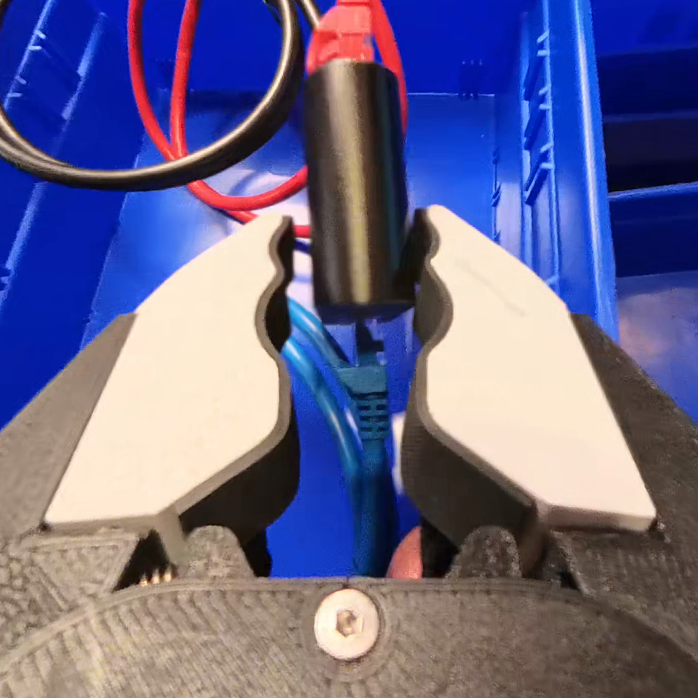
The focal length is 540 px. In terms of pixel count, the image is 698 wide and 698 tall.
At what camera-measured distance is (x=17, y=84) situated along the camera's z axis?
194 mm

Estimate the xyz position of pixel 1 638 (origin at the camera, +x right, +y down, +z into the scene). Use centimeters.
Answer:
(-3.4, 2.7, 5.9)

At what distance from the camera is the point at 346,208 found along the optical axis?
0.103m

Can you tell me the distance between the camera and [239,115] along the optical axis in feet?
0.881

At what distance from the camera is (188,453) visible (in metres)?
0.074

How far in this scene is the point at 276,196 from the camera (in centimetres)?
21.4

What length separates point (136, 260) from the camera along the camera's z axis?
0.256 m

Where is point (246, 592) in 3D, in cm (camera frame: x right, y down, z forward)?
(-1.0, 2.3, 5.8)

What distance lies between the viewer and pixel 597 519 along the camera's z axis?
67mm

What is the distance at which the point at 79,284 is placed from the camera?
0.242 metres

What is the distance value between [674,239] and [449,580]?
306mm

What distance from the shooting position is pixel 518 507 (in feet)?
0.224

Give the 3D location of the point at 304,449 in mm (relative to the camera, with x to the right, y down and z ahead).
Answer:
(-18, 38, 231)
